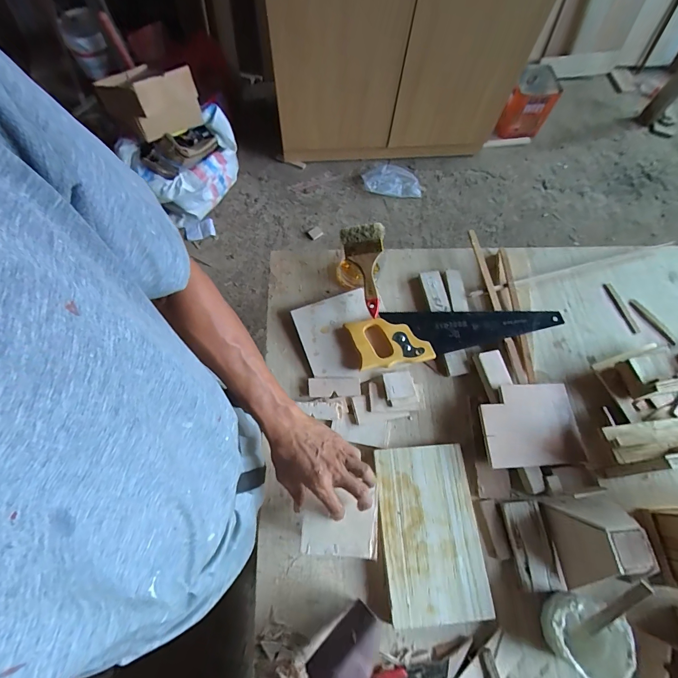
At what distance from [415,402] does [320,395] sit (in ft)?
0.541

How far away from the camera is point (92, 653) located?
0.643ft

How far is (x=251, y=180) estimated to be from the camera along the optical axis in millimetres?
1855

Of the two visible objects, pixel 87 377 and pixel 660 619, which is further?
pixel 660 619

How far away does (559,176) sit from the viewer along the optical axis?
2.046 m

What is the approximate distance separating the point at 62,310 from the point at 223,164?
1670 millimetres

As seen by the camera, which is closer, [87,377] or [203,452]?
[87,377]

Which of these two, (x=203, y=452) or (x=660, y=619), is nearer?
(x=203, y=452)

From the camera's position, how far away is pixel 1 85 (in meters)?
0.170

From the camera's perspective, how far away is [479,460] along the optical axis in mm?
562

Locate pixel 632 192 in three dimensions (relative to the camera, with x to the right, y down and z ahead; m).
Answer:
(1.799, -0.898, 2.110)

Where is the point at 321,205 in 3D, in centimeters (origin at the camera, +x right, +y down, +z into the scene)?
(-9.5, -72.5, 186.3)

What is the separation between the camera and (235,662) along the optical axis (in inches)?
42.21

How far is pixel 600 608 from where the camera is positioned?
463 mm

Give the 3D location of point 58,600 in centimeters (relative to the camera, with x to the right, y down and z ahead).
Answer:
(-14.4, 13.4, 17.6)

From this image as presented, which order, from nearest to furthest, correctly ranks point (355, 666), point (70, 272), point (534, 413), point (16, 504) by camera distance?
point (16, 504), point (70, 272), point (355, 666), point (534, 413)

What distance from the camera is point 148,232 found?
0.300 meters

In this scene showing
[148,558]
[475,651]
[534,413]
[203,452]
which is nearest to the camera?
[148,558]

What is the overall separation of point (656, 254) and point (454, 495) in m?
0.713

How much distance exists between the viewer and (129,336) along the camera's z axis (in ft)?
0.717

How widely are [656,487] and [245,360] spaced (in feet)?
2.346

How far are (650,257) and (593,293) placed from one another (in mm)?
169

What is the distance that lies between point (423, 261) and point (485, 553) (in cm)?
53.7
